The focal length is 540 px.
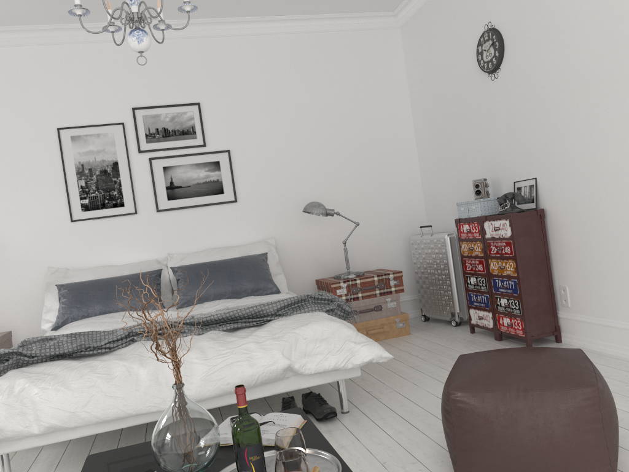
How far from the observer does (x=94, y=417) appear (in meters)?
2.48

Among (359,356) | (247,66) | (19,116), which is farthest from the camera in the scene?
(247,66)

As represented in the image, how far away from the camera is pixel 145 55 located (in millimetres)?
4857

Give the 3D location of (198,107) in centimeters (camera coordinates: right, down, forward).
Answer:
(-106, -117, 496)

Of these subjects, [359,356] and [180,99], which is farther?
[180,99]

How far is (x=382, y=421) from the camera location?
2776 millimetres

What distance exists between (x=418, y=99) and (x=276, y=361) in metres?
3.48

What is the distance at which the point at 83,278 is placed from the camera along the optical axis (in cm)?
440

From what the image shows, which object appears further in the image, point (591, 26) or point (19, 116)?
point (19, 116)

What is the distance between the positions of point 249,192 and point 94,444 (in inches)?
103

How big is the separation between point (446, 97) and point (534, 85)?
1.19 m

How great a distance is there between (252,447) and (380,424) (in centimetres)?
140

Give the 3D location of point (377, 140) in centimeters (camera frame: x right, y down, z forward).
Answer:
(62, -95, 540)

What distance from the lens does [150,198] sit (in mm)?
4841

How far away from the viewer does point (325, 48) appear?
528cm

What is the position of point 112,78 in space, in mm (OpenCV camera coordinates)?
(-1777, -1383, 4781)

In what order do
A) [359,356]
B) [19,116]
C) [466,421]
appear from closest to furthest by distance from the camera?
[466,421] < [359,356] < [19,116]

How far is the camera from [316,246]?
17.1 ft

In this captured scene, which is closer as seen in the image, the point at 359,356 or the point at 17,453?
the point at 359,356

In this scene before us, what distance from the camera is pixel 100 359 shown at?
2.84 metres

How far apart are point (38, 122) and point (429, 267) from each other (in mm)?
3621

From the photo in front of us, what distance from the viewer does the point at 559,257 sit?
3698 millimetres

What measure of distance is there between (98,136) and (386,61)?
2.82 meters
